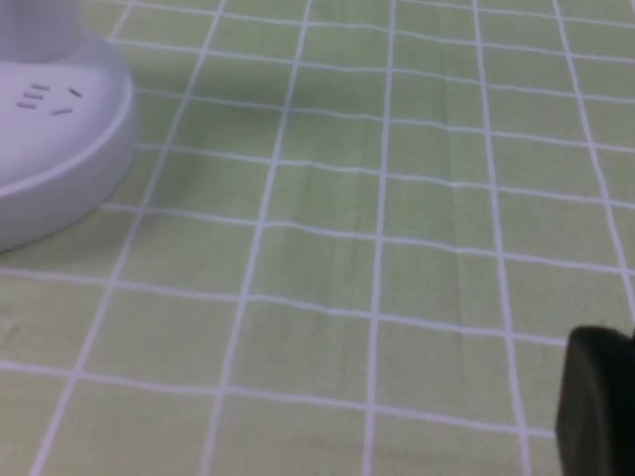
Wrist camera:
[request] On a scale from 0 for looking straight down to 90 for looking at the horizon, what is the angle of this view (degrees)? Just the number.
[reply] 45
